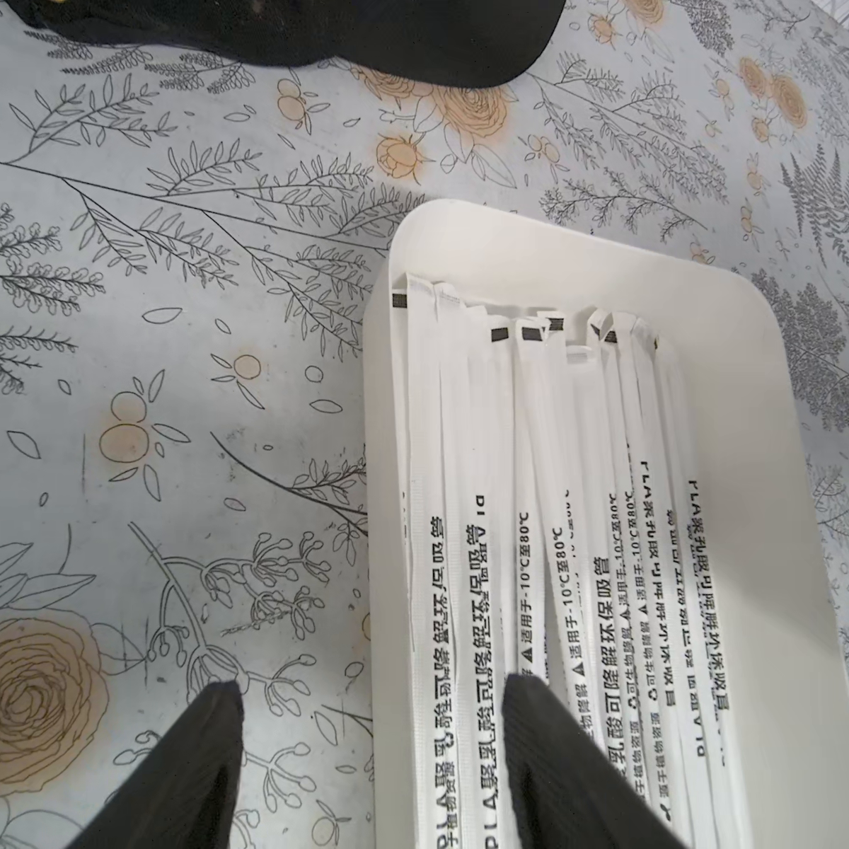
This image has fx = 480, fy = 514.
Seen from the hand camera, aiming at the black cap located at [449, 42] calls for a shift up.
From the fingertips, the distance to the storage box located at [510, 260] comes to one hundred forty-one millimetres.
